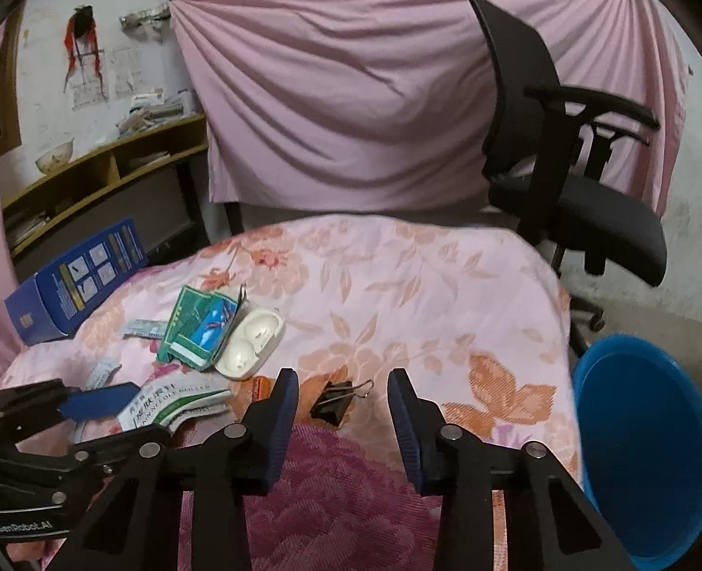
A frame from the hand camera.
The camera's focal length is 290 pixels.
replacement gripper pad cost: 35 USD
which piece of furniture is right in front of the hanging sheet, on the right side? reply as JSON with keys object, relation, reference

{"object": "office chair", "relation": "in front of", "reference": "hanging sheet"}

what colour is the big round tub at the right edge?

blue

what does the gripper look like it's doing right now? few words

reaching to pick up a binder clip

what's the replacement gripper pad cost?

35 USD

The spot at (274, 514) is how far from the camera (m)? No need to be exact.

0.09 m

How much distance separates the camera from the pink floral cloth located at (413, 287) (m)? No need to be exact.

0.22 m

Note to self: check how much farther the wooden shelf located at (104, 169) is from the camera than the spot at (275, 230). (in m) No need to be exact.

0.33 m

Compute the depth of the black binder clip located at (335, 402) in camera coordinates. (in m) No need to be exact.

0.14 m

